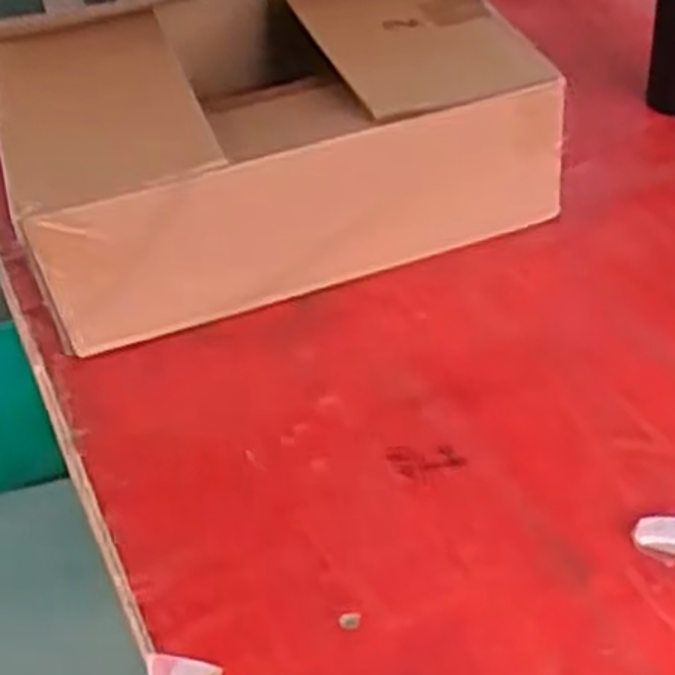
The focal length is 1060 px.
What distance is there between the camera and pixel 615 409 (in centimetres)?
58.7

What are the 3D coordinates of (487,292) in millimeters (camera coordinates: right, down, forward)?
(97, -29, 686)

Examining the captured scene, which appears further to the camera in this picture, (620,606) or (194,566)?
(194,566)

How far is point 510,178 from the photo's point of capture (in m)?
0.704

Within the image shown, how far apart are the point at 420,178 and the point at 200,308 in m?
0.162

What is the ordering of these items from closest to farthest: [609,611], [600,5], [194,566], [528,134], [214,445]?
[609,611] < [194,566] < [214,445] < [528,134] < [600,5]

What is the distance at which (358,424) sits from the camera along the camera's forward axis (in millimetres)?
615

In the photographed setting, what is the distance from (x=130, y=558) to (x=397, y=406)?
175 millimetres

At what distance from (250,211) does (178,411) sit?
0.423 ft

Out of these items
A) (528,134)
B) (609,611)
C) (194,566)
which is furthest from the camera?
(528,134)

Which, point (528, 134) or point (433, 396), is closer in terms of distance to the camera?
point (433, 396)

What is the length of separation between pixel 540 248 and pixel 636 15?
350mm

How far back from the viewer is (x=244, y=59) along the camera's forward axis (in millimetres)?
848

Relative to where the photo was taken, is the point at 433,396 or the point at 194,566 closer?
the point at 194,566

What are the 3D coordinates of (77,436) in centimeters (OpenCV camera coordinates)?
(-15.1, 5.8, 62.8)

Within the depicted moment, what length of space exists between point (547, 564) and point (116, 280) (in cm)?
30.2

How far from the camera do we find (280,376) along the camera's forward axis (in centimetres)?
65.5

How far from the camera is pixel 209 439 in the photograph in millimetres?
615

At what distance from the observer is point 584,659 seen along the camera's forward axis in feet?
1.586

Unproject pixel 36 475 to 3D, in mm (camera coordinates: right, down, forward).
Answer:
(-346, 160, 1238)

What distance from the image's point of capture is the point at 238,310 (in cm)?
69.9

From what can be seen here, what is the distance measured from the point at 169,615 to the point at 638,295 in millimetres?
349

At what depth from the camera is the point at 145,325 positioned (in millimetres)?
672
